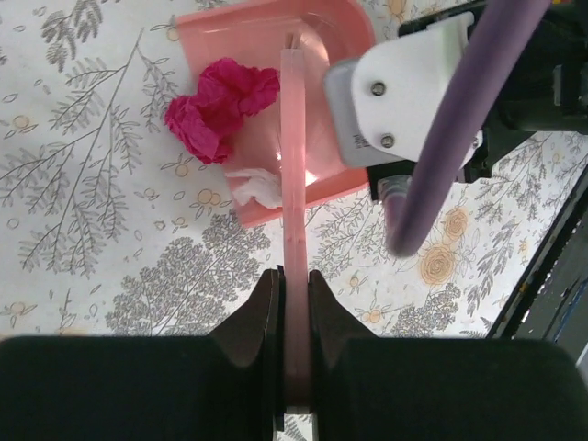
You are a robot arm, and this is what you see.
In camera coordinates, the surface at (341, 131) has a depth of 0.158 meters.
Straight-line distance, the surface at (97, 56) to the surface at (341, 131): 0.180 meters.
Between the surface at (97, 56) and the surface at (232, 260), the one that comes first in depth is the surface at (97, 56).
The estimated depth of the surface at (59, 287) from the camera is 0.263 meters.
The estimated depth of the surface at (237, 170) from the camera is 0.284 meters.
